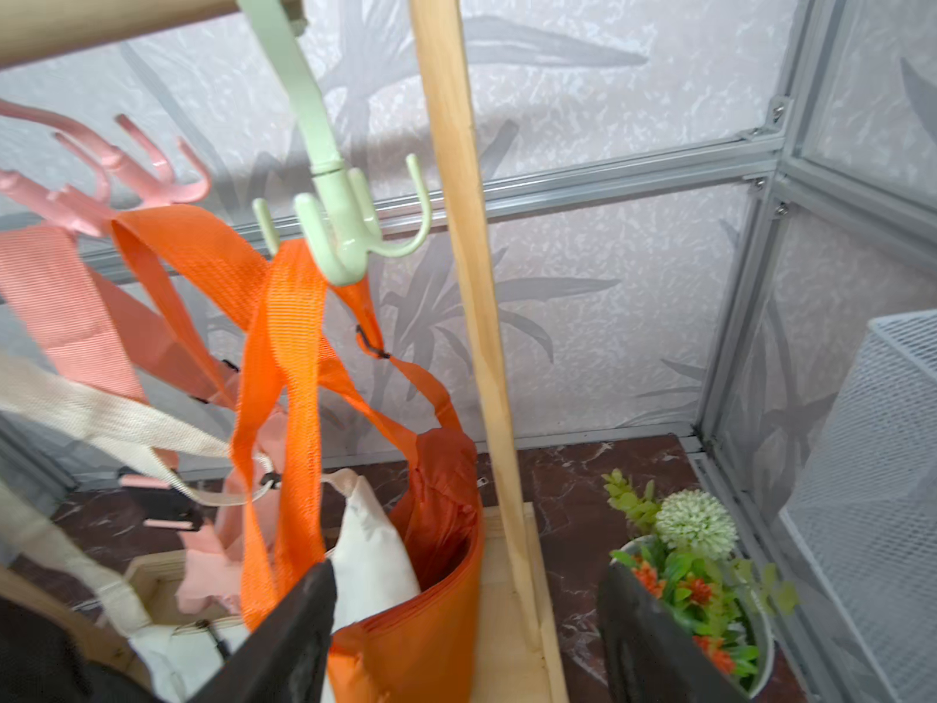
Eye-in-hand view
the potted plant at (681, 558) forward offset from the fingertips along the approach axis (inches) = 6
the orange bag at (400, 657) depth (inches) = 10
side shift to align with the potted plant (inches) = right by 7
offset from gripper axis to the orange bag (inches) = left by 2; down by 8
